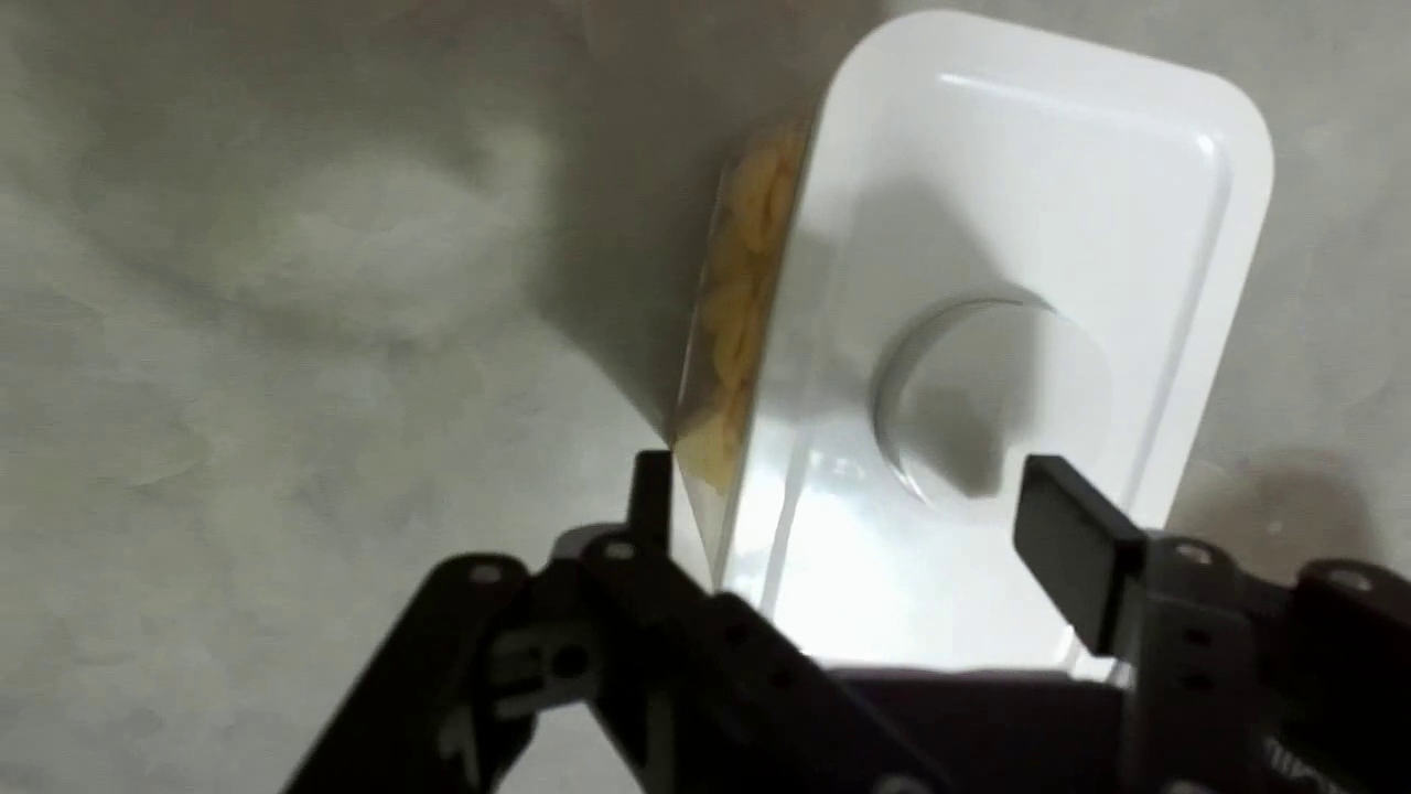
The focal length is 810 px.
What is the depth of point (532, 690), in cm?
11.4
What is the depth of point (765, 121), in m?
0.321
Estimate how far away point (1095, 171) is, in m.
0.172
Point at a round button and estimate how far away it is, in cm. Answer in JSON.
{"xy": [997, 378], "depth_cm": 17.5}
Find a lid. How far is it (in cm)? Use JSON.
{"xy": [1041, 172], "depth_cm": 17.0}
